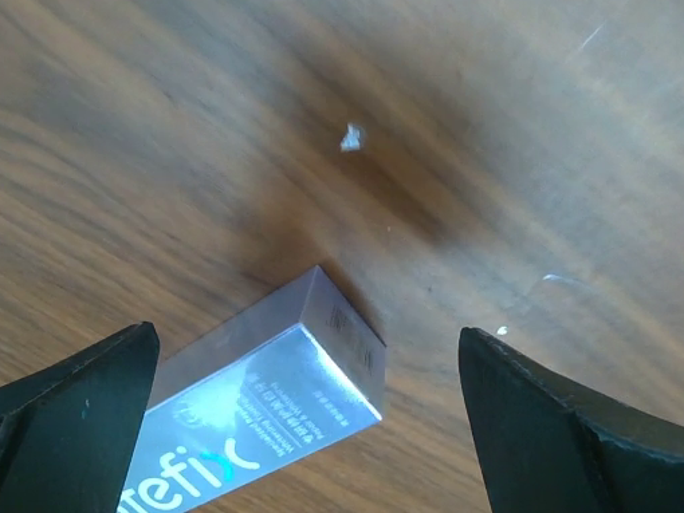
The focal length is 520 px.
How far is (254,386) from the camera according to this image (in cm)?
16.4

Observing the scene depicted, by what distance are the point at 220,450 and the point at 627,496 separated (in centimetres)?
14.1

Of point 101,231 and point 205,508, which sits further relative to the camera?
point 205,508

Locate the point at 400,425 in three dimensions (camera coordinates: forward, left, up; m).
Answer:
(0.214, -0.024, -0.069)

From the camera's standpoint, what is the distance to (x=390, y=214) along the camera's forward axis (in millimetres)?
175

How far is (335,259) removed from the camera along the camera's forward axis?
185 millimetres

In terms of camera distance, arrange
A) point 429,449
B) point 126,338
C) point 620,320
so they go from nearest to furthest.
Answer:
point 126,338, point 620,320, point 429,449

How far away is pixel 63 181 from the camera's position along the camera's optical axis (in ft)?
0.60

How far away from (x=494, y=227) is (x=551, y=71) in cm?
5.0

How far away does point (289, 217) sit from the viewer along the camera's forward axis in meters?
0.18

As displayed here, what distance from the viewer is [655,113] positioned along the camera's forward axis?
15.3 cm

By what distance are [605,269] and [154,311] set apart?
0.17 m

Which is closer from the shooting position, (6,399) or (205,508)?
(6,399)

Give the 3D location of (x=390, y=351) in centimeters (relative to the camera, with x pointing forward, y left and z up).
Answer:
(19.9, -1.8, -3.6)

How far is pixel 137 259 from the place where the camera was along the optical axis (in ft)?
0.64

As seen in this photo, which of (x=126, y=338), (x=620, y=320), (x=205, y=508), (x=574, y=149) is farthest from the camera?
(x=205, y=508)

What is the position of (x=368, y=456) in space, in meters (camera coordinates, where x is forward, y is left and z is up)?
(0.223, -0.011, -0.085)

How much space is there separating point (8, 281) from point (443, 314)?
17.1 cm

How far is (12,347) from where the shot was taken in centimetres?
22.0

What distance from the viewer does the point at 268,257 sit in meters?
0.19

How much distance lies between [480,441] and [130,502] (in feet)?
0.46

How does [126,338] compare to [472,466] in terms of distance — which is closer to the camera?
[126,338]
